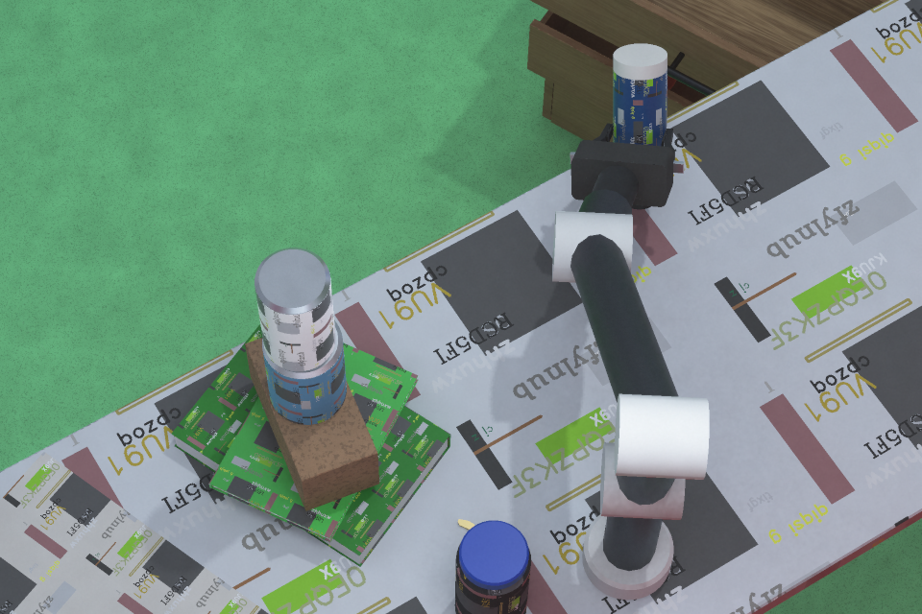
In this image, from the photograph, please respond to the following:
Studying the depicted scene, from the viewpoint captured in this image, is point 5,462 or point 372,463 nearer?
point 372,463

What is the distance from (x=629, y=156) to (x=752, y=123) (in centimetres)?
26.5

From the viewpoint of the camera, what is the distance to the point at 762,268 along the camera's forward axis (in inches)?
94.03

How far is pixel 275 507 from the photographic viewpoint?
2.215 meters

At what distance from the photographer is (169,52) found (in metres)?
3.501

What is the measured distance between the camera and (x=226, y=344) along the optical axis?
3.272 m

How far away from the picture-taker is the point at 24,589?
2217 mm

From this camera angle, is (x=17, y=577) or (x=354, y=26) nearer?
(x=17, y=577)

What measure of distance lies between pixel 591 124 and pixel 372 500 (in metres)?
1.258

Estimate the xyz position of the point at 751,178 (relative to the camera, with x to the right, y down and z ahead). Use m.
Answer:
(0.310, -0.137, 2.438)

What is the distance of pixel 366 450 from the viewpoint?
7.088ft

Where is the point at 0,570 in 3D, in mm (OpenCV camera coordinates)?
(-449, 257, 2226)

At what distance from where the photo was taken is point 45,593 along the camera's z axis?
221.5cm

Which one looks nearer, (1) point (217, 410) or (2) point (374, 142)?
(1) point (217, 410)

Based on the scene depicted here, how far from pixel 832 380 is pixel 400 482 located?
45.7 cm

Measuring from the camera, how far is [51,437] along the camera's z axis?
10.507 feet

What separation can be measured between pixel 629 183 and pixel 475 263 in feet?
0.754
